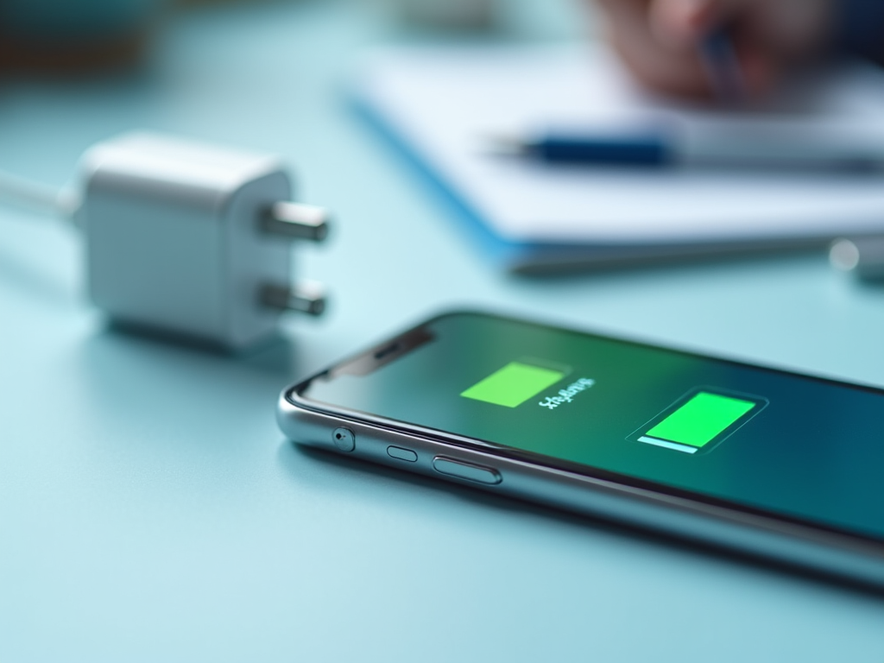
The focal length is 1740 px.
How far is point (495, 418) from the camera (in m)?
0.316
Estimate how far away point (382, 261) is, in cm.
42.8
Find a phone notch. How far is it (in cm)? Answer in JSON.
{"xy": [384, 353], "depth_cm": 34.2}
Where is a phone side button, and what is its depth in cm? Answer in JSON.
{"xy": [466, 470], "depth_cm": 30.8}
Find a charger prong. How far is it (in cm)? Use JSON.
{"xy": [297, 221], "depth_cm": 36.2}
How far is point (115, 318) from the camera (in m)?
0.377
